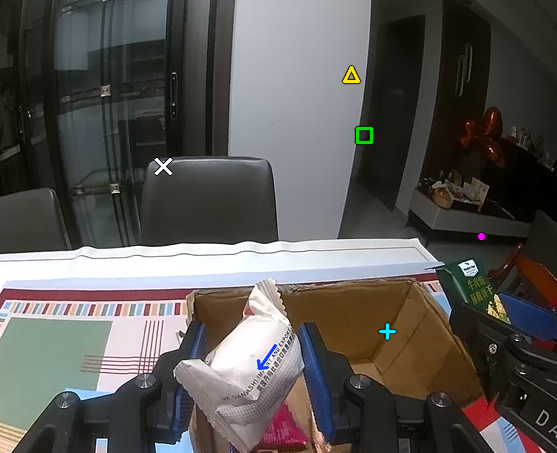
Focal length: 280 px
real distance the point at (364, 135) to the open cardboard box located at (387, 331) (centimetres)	337.3
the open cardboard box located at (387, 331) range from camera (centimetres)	30.7
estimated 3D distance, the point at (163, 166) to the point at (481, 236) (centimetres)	286.9
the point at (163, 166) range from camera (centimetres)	72.7
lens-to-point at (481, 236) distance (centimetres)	229.8
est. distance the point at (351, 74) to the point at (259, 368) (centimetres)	129.1
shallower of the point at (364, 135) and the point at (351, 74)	point at (351, 74)
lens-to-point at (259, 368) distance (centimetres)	8.9
